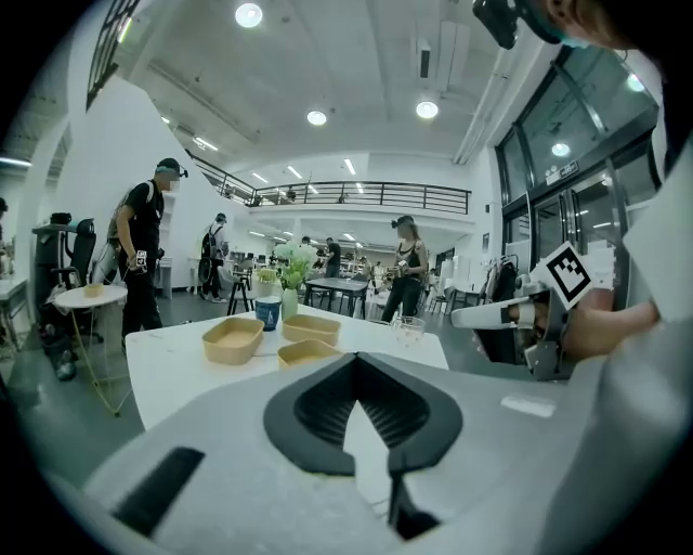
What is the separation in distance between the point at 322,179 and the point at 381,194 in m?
1.969

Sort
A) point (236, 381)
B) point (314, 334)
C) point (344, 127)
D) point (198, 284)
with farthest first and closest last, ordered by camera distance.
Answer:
point (344, 127) > point (198, 284) > point (314, 334) > point (236, 381)

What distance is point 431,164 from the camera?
4.113m

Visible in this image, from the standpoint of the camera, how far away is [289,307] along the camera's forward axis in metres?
0.530

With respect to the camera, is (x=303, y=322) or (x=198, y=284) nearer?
(x=303, y=322)

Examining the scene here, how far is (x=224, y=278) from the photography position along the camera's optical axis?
1.796 meters

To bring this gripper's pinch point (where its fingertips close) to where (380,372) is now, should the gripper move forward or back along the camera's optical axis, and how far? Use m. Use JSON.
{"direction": "back", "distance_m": 0.028}

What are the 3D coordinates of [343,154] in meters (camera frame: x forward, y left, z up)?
(4.353, 0.219, 3.681)

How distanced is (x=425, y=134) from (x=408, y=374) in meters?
5.688

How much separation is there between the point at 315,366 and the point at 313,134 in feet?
19.020

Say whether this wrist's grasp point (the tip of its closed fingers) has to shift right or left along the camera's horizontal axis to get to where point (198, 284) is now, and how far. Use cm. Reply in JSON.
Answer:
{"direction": "left", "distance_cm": 321.6}

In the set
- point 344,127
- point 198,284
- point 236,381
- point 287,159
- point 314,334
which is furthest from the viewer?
point 287,159

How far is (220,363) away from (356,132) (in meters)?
5.586

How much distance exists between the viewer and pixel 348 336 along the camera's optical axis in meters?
0.531

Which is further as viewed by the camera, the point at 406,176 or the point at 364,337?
the point at 406,176

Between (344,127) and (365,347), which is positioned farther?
(344,127)

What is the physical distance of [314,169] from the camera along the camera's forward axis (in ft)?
15.552

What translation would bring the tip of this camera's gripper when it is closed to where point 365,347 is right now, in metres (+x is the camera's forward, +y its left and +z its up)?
(0.358, -0.036, -0.167)

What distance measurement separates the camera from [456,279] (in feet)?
14.117

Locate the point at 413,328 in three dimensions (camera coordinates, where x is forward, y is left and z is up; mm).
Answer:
(454, -184, -162)

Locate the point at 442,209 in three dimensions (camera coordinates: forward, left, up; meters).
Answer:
(4.215, -2.654, 1.883)

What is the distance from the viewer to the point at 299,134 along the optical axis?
3.916 meters

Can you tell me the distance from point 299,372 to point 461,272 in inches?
208.13

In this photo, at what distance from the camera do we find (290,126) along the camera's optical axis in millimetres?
3684

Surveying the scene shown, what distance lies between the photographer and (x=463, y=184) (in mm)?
3983

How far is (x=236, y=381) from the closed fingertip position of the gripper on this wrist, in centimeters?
29.3

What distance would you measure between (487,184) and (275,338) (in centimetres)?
504.1
